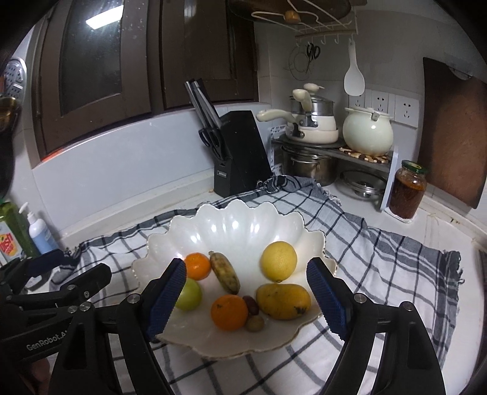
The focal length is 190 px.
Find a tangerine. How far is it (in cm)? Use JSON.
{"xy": [198, 266], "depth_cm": 26.8}
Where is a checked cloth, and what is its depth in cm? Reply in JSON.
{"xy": [380, 252], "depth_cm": 29.4}
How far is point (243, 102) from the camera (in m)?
0.60
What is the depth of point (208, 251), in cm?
33.5
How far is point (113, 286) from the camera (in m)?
0.27
